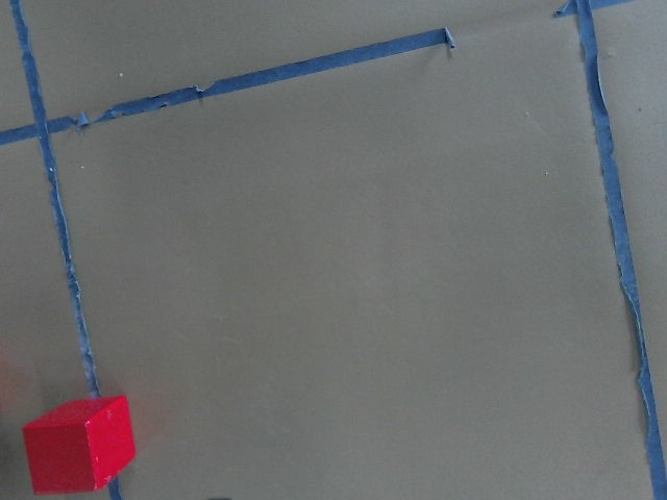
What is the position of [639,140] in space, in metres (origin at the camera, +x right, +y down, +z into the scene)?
(0.203, -0.072, 0.321)

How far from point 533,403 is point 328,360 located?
0.146 m

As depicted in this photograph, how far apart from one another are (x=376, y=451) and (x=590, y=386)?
15.6 cm

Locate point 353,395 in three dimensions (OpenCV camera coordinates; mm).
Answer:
(14, 107, 350)

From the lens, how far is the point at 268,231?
350mm

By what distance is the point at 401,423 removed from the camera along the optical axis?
0.347 meters

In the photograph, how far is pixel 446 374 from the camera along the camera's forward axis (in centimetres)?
34.2

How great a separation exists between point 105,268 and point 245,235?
0.365ft

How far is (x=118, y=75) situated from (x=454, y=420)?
1.152 ft

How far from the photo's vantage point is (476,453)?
34.3 centimetres

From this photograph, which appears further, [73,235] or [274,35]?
[73,235]

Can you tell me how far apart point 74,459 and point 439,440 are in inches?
9.78

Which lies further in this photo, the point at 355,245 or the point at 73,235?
the point at 73,235

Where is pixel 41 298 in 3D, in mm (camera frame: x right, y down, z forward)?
(-226, 39, 371)

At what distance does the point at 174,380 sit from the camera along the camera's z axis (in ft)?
1.192

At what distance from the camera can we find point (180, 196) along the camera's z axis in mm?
356

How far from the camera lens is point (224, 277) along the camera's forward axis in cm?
35.6

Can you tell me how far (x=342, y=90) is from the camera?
34.0 cm

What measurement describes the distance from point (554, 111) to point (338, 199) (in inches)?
6.23

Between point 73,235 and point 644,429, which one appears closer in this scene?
point 644,429

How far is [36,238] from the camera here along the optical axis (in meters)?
0.369
